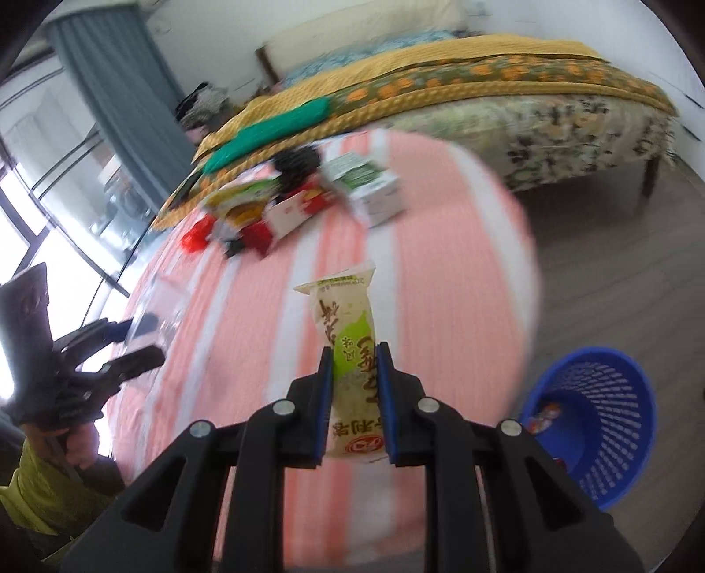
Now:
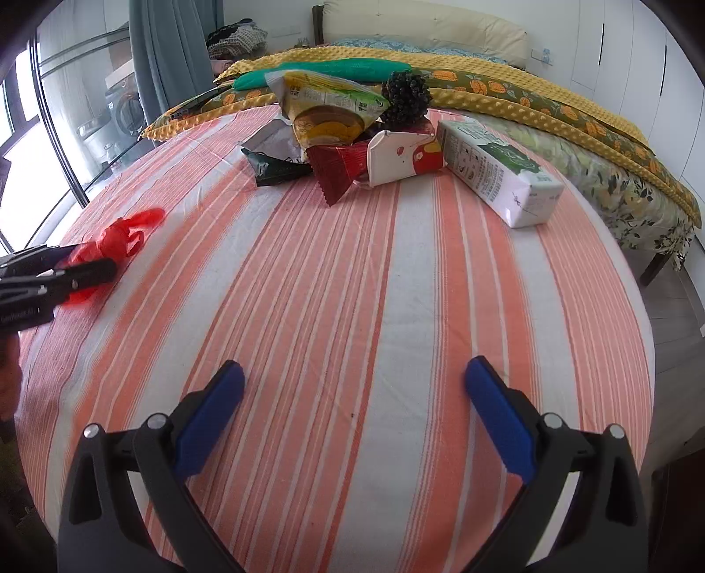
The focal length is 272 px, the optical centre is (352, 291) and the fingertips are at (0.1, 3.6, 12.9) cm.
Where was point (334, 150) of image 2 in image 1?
[252, 228]
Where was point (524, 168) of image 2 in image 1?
[364, 184]
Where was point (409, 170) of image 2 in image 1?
[302, 217]
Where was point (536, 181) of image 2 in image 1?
[368, 191]
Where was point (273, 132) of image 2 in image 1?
[221, 226]
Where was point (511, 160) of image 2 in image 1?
[357, 182]
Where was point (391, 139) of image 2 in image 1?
[278, 208]
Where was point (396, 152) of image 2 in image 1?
[285, 213]
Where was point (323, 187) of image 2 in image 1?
[254, 251]
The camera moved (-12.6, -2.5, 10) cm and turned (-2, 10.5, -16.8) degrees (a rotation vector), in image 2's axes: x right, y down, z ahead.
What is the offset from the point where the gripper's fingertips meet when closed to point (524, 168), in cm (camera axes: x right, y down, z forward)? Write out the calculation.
Match in image 1: (364, 184)
Lens distortion: too large to triangulate
Estimated depth ≈ 14.8 cm
Right of the camera ≈ 12.1 cm
Down from the camera ≈ -8.7 cm
From the fingertips = (right, down, depth) − fingertips = (12.1, -8.7, 14.8) − (0.1, 3.6, 12.9) = (12.0, -12.3, 1.9) cm
Between the fingers? no
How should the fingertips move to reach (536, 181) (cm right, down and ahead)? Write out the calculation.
Match in image 1: (368, 191)
Lens distortion: too large to triangulate
Estimated depth ≈ 13.8 cm
Right of the camera ≈ 12.2 cm
Down from the camera ≈ -7.3 cm
From the fingertips = (right, down, depth) − fingertips = (12.2, -7.3, 13.8) − (0.1, 3.6, 12.9) = (12.1, -10.9, 0.9) cm
Between the fingers? no
